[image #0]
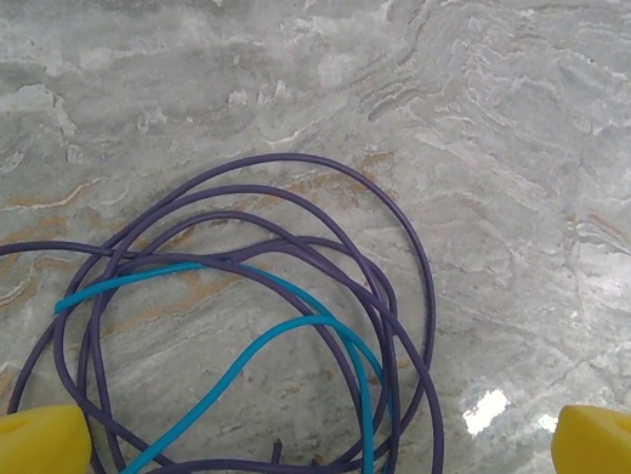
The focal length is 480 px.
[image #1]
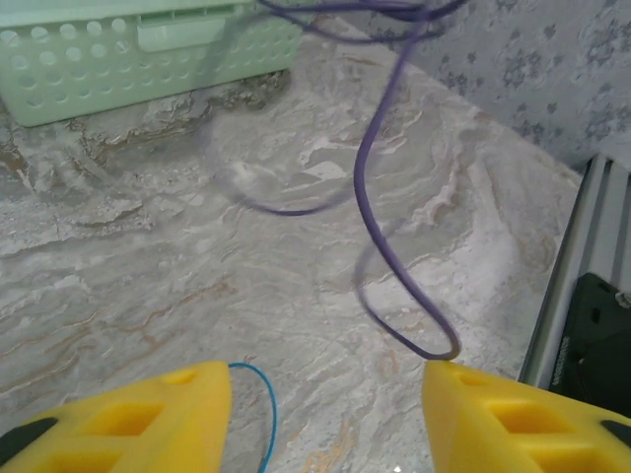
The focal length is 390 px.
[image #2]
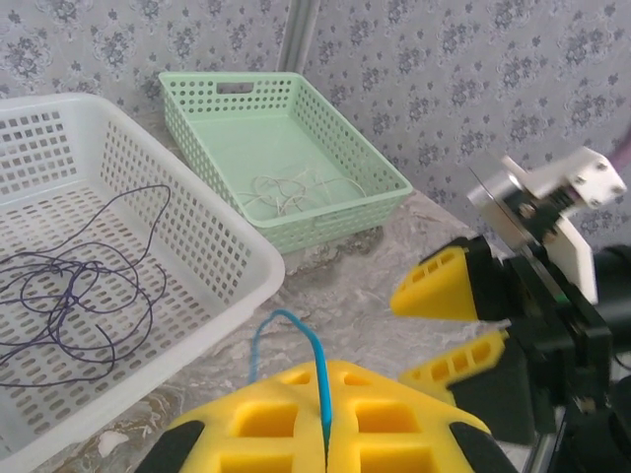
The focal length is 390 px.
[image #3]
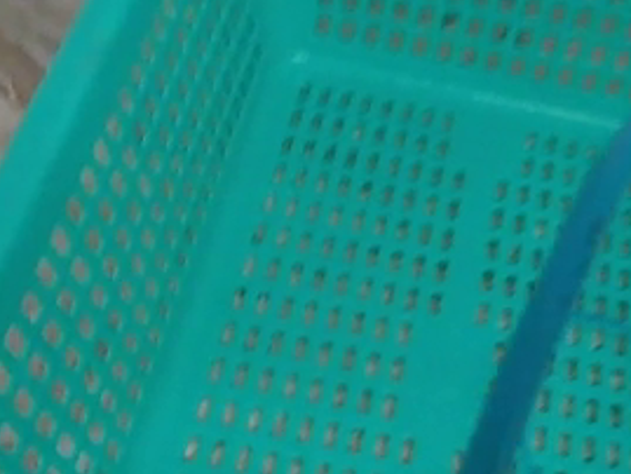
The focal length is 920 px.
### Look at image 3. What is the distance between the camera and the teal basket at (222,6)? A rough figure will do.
14 inches

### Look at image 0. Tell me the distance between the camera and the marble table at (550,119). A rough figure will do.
5 inches

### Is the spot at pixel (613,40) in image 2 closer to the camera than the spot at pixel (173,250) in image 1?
no

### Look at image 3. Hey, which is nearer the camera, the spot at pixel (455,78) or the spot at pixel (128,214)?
the spot at pixel (128,214)

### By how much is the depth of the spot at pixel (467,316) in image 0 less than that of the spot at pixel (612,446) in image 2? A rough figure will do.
10 inches

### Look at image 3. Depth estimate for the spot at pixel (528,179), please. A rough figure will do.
15 inches

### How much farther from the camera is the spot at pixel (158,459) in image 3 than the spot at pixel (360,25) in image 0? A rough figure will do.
7 inches

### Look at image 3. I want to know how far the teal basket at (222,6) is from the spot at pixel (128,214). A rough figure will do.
4 inches

